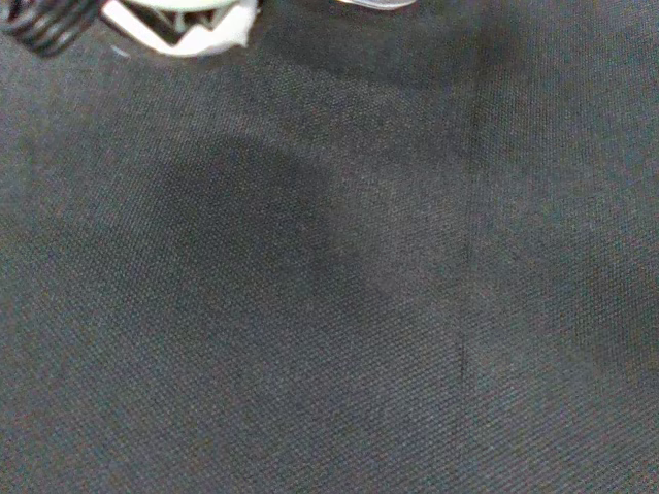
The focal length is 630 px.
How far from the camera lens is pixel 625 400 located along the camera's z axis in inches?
4.47

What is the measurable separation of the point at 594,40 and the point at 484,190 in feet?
0.19

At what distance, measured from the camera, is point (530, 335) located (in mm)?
118

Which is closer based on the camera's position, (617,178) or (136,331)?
(136,331)

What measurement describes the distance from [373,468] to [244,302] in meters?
0.04

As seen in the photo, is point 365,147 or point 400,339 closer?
point 400,339

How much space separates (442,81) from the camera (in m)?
0.15

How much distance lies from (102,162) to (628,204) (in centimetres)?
11.0

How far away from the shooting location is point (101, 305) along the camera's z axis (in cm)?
11.3

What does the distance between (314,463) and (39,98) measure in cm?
9.3

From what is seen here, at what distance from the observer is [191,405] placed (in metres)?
0.11

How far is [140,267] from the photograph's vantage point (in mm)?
117

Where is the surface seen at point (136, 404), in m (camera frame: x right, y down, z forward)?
(-0.032, 0.026, 0.105)

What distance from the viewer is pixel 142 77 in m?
0.14

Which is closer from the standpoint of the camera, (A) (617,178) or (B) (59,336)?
(B) (59,336)

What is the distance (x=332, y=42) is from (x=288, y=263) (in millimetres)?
60

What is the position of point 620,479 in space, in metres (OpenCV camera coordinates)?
(0.049, 0.039, 0.107)

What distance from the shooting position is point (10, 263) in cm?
11.5

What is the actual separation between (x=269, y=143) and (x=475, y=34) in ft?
0.20

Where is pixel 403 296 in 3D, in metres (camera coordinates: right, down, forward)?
(0.014, 0.009, 0.119)

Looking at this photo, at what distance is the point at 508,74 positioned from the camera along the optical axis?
15.0 cm
